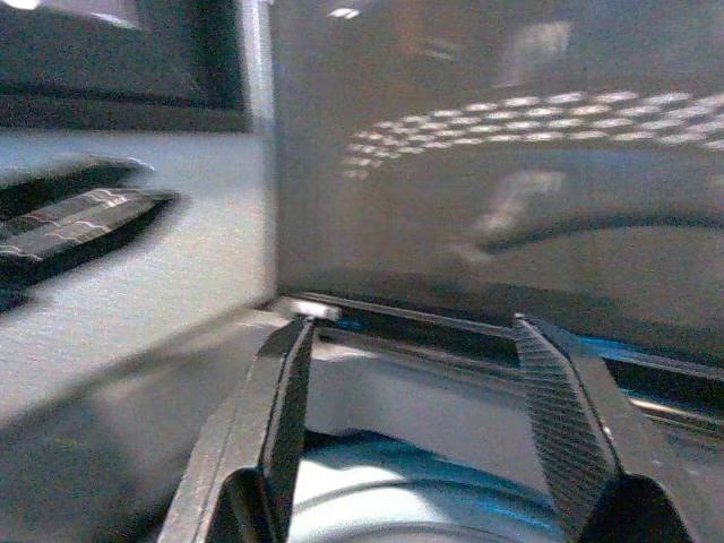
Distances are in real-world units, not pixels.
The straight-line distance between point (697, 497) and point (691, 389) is 20.6 cm.
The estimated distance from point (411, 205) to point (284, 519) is 24.6 cm.
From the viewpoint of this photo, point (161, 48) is 49.0 cm away.
